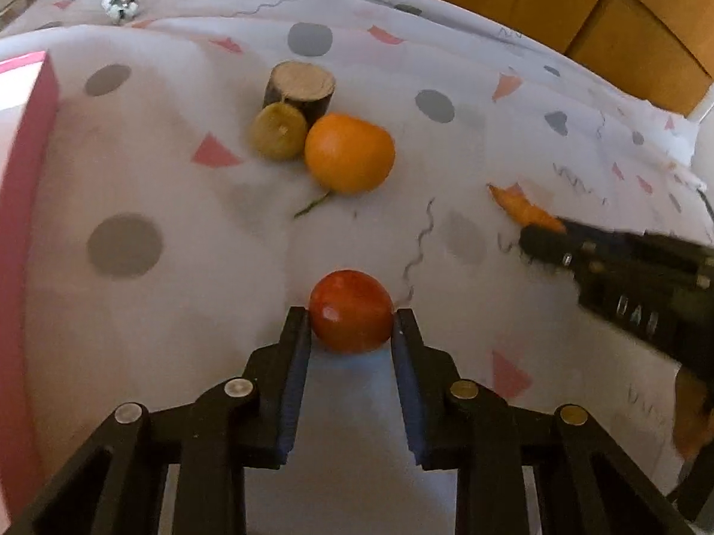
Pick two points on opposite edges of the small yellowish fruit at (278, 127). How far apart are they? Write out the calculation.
Actual span ~ 2.8 cm
Edges: (271, 161), (285, 102)
Apparent span = sqrt((285 - 271)**2 + (161 - 102)**2) = 61 px
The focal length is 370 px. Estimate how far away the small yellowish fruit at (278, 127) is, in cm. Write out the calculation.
Distance = focal length * actual span / apparent span = 370 * 2.8 / 61 = 17.0 cm
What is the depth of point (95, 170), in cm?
13.6
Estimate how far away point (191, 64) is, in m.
0.190
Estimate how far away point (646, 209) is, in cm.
28.6
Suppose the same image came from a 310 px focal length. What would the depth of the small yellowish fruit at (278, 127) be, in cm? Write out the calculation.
Distance = focal length * actual span / apparent span = 310 * 2.8 / 61 = 14.2 cm
